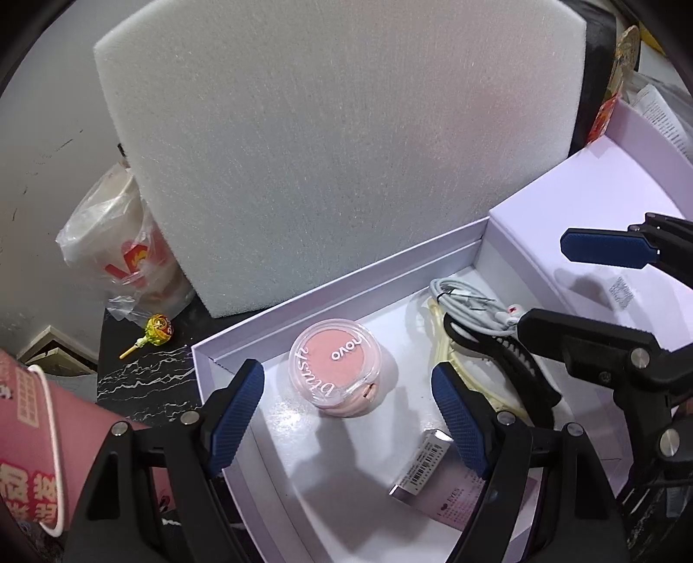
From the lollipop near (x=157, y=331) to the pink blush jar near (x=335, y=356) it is 16.3 cm.
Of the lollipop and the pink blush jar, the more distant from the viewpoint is the lollipop.
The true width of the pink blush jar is 5.4 cm.
